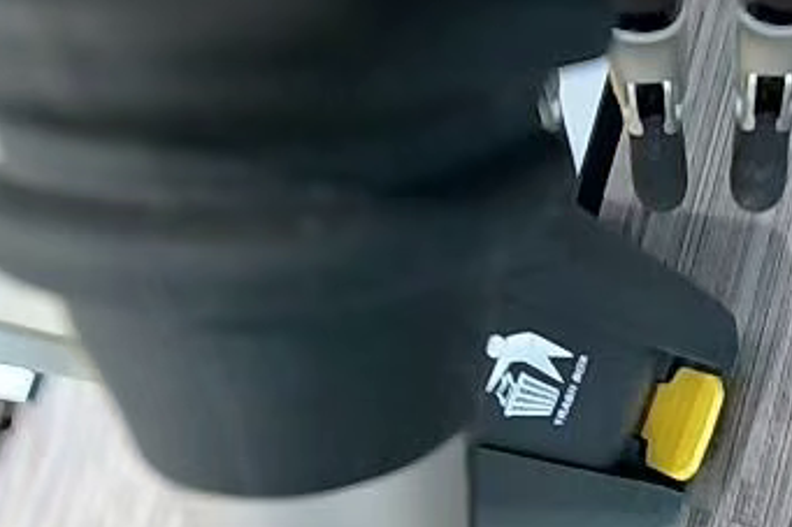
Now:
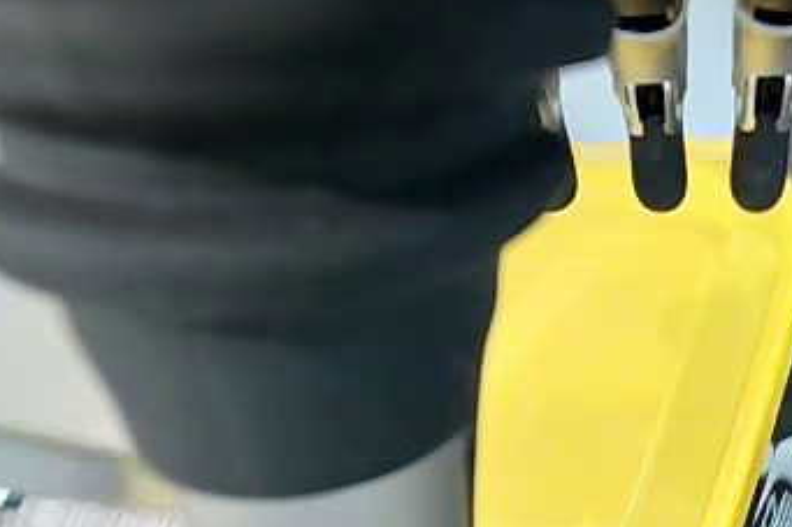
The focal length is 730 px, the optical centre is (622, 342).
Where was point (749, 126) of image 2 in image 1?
on the gripper
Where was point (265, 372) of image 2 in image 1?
on the gripper
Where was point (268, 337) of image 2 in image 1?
on the gripper
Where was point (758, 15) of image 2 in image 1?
on the gripper
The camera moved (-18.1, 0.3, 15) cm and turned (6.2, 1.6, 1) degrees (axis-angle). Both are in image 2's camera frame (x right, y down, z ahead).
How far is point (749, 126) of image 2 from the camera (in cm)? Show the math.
Same point in image 1: it moves with the camera, so can't triangulate
Estimated depth ≈ 16.2 cm
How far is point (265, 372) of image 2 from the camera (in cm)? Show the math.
Same point in image 1: it moves with the camera, so can't triangulate
Estimated depth ≈ 6.7 cm
